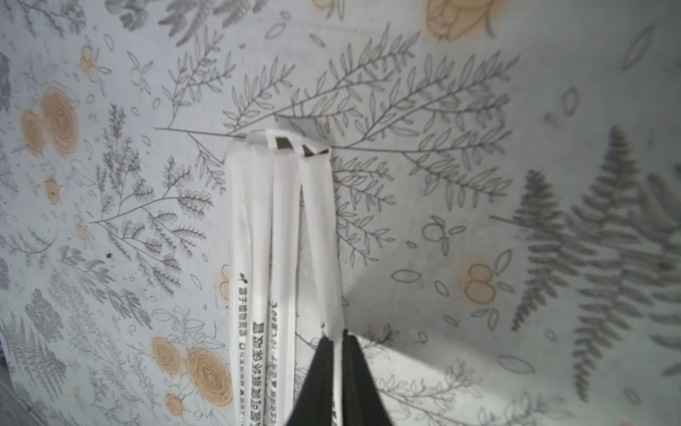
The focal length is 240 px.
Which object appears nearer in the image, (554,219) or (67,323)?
(554,219)

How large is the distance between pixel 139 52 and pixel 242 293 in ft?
0.40

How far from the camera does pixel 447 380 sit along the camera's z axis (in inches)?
3.64

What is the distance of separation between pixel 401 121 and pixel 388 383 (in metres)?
0.10

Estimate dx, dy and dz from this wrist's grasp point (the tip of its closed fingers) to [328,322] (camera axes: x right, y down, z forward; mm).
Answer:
(-4, -8, 6)

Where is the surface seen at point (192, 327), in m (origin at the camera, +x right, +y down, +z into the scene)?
(-0.089, 0.065, 0.146)

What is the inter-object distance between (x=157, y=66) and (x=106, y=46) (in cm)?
3.9

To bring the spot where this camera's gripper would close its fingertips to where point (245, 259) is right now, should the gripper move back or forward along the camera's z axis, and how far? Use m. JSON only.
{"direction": "forward", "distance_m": 0.017}

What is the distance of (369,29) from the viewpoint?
0.08m

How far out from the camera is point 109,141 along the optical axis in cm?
14.0

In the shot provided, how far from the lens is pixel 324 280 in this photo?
0.10 m

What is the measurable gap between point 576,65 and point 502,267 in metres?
0.06

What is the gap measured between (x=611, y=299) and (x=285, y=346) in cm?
12.1

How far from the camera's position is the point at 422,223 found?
8.4cm

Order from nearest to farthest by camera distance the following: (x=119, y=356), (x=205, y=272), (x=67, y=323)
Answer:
(x=205, y=272) → (x=119, y=356) → (x=67, y=323)

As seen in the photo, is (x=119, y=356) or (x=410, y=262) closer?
(x=410, y=262)

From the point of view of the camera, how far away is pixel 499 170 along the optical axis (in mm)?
73

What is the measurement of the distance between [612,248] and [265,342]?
0.439 ft

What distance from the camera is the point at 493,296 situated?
0.08 m

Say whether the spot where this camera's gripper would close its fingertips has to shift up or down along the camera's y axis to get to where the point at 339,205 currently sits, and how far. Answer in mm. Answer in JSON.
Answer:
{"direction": "up", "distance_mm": 54}

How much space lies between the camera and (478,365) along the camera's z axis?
0.09 m

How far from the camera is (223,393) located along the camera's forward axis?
14.8 cm

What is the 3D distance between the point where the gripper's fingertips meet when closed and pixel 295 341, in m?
0.03

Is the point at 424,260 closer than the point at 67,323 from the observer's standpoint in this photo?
Yes

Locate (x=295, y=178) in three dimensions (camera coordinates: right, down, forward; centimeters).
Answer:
(-1.7, -1.3, 9.5)

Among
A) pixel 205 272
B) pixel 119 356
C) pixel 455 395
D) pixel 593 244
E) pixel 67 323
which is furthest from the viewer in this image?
pixel 67 323

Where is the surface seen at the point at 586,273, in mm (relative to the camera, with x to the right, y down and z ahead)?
(73, 17, 70)
